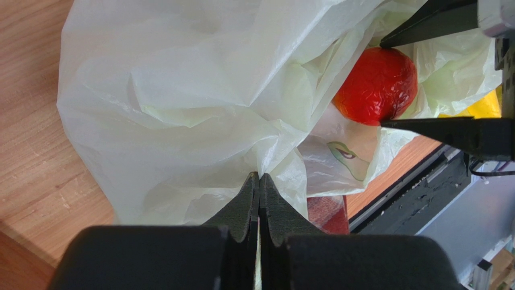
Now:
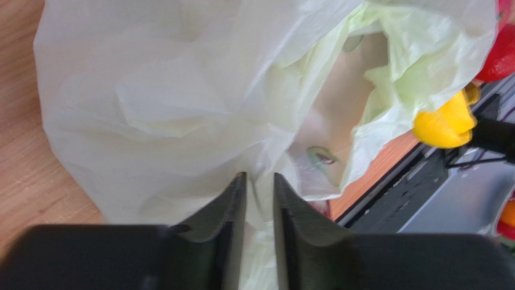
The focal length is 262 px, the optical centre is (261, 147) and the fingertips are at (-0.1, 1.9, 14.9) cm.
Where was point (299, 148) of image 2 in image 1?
[320, 142]
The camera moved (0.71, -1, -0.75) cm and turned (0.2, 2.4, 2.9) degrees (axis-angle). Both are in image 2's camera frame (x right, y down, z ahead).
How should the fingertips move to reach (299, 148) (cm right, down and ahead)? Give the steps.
In image 1: (320, 142)
Lens distortion: small
Corrected for the turn = (320, 142) rotated by (-0.2, -2.4, -2.9) degrees = (308, 140)
Shift in x = 308 - 299 = 9 px, too small to triangulate
Depth by eye ≈ 28.1 cm
Right of the camera = (x - centre x) × depth / focal length = (299 - 261) × 28.1 / 262 = 4.1 cm
Down from the camera = (y - centre y) × depth / focal length = (148 - 147) × 28.1 / 262 = 0.1 cm
From the fingertips = (right, down, depth) - fingertips = (4.1, 0.1, 28.1) - (-0.1, 1.9, 14.9) = (4.2, -1.8, 13.2) cm
Between the fingers? no
